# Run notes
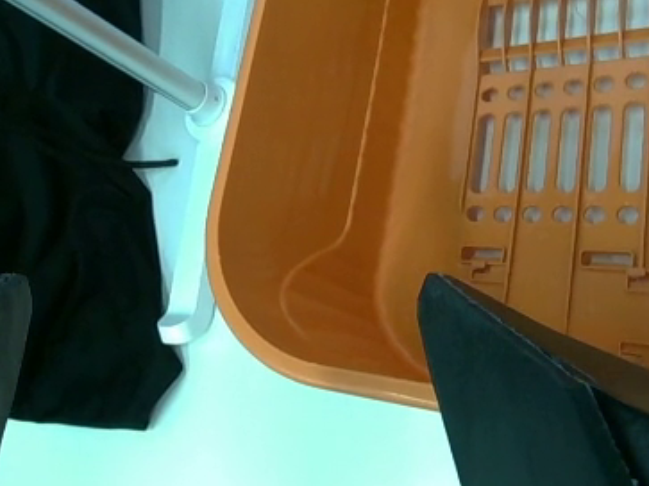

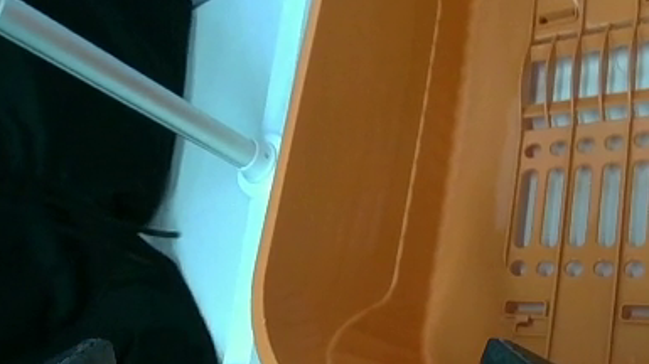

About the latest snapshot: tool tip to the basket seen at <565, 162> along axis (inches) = 8.7
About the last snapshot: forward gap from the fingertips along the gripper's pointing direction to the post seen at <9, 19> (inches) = 10.4
